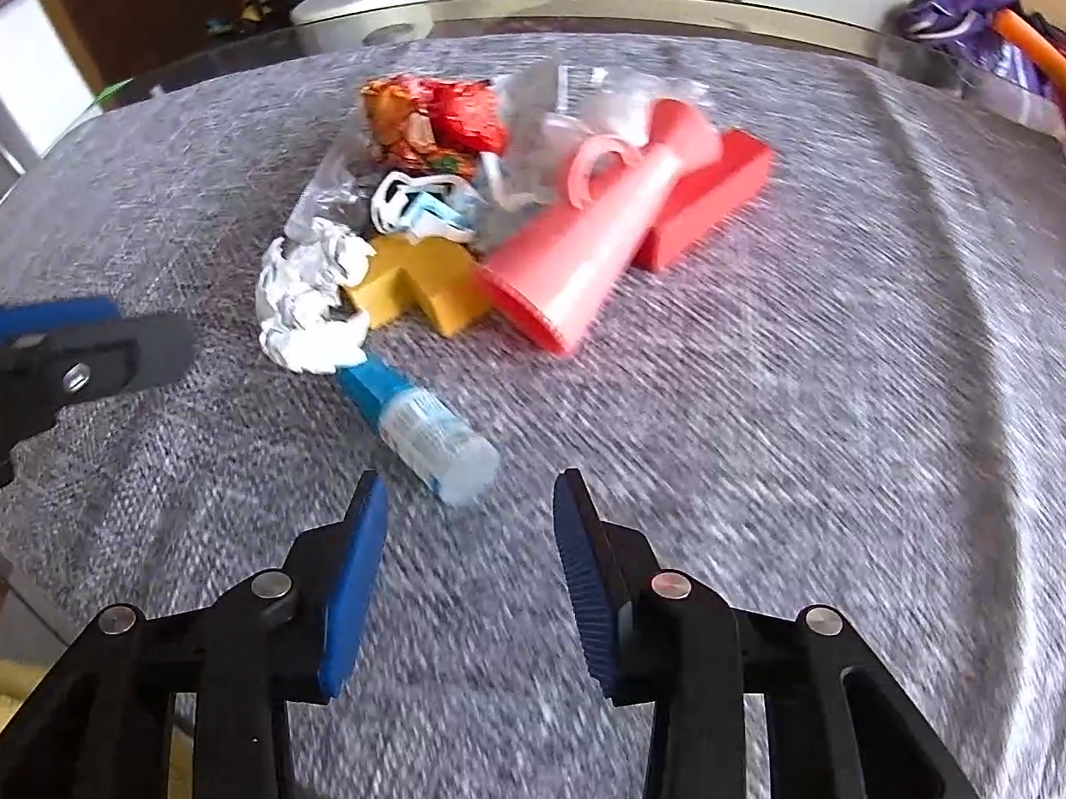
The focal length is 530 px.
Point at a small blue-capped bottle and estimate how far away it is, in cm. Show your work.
Pixel: (420, 425)
Edges: (391, 451), (441, 401)
Span in the image = sqrt((441 - 391)^2 + (451 - 401)^2) = 71 px
Physical span ≈ 1.9 cm
Depth = focal length * physical span / span in the image = 530 * 1.9 / 71 = 14.2 cm
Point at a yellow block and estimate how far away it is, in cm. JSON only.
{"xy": [420, 283], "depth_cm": 16.6}
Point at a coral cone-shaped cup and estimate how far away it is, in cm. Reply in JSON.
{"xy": [596, 253], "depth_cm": 14.3}
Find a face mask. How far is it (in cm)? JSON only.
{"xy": [425, 210], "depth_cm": 16.4}
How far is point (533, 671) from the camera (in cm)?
11.3
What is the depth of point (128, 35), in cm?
143.2
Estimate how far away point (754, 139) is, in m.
0.180
